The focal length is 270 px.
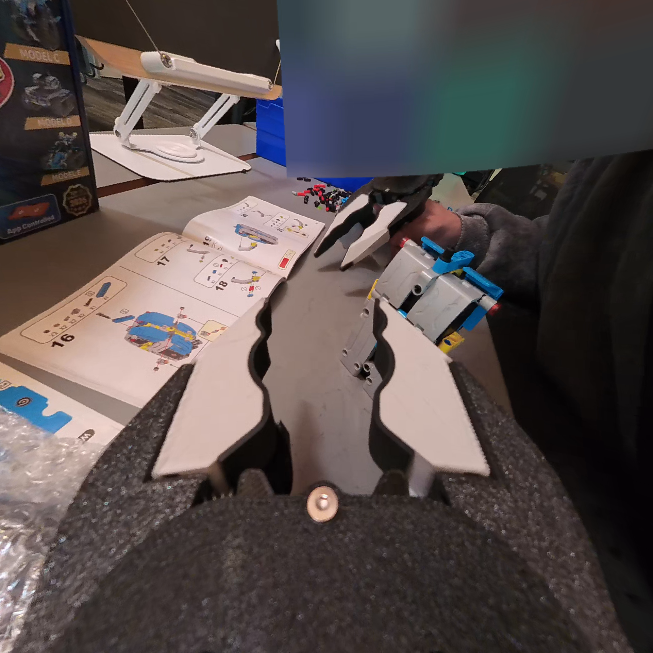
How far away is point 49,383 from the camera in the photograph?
0.539ft

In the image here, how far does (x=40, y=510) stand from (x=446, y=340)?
20.6 cm

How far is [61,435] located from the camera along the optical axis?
14.8 cm

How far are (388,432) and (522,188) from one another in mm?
1906

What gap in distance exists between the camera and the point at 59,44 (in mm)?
204

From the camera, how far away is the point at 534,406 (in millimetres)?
254

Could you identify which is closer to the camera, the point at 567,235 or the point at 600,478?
the point at 600,478

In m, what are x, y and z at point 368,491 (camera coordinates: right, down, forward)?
(0.027, 0.105, 0.174)

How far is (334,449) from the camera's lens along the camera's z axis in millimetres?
187

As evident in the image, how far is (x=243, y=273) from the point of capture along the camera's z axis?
0.267 metres

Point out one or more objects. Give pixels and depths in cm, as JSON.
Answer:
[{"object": "booklet", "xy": [159, 300], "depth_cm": 22.5}, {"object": "brick model", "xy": [434, 297], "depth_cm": 16.8}, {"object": "stand", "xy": [169, 141], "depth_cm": 49.1}]

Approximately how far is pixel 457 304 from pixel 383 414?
111 millimetres

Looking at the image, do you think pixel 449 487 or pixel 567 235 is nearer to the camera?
pixel 449 487

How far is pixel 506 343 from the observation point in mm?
325

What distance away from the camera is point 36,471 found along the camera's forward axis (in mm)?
113

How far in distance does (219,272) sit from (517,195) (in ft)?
5.833

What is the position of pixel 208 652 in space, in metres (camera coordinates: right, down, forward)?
(-0.016, 0.044, 0.037)

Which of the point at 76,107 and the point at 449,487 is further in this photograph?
the point at 76,107
